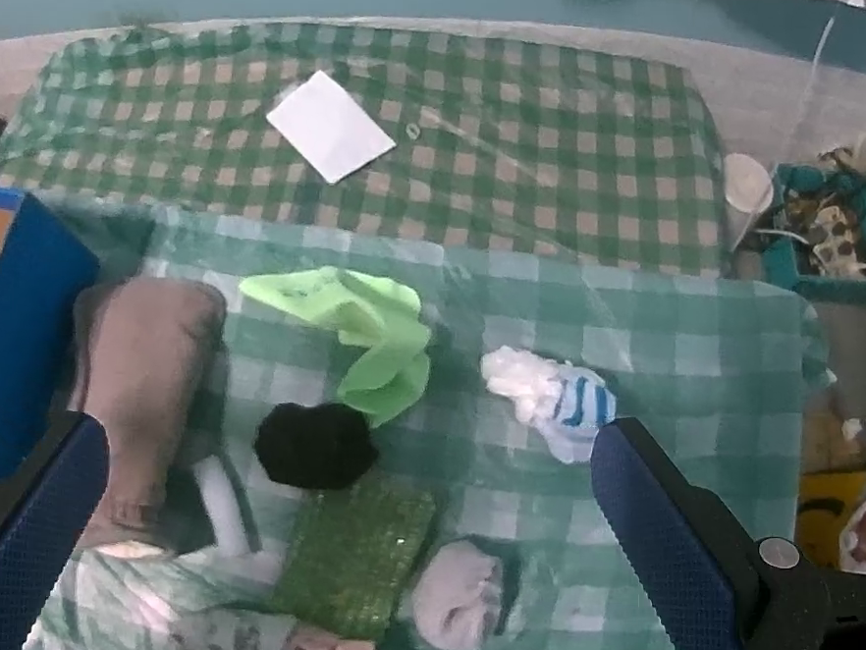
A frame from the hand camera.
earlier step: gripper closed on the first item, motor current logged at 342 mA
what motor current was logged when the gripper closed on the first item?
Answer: 342 mA
how far is it the grey sock ball @ [465, 596] to the black sock ball @ [318, 444]
Answer: 120mm
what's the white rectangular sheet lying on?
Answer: the green checked cloth at the back
Please estimate how far the lime green sock @ [362, 336] lies from the folded brown cloth @ [151, 375].
Answer: 138mm
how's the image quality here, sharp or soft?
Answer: a bit soft and hazy
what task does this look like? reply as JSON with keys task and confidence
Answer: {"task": "picking up or sorting cloth items on a table", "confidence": "medium"}
